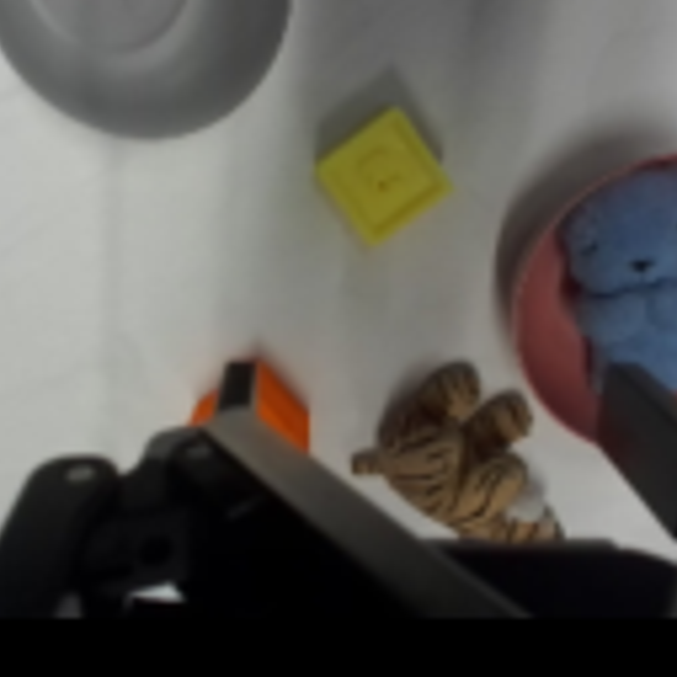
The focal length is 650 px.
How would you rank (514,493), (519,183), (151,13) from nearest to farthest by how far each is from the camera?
1. (151,13)
2. (519,183)
3. (514,493)

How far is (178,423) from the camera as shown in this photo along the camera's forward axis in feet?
1.454

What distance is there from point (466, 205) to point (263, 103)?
0.140 metres

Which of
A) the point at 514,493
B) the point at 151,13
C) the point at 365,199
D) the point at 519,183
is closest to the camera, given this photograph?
the point at 151,13

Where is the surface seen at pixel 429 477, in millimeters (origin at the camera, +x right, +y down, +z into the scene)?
(57, 88, 422)

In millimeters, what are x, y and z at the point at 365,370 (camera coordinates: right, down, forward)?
(17, 21, 437)

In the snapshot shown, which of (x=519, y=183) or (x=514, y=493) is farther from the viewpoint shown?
(x=514, y=493)

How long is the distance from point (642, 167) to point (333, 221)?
0.581 feet

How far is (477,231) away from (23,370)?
1.028 ft

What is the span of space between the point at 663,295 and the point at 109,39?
1.066ft

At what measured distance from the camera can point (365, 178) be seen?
0.351 metres

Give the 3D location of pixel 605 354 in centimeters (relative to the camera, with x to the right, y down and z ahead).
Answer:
(15.9, 0.9, 39.9)

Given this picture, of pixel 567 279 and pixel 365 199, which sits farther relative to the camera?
pixel 567 279

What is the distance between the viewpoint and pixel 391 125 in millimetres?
342

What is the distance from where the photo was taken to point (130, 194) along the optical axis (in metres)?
0.392

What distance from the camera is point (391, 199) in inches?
14.00

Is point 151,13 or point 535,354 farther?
point 535,354

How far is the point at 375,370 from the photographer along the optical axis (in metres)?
0.438

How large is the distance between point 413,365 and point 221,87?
8.46 inches

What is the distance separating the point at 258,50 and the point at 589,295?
0.236 m

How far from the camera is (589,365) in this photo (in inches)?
17.15

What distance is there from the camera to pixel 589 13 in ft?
1.221

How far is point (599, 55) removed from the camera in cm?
38.0
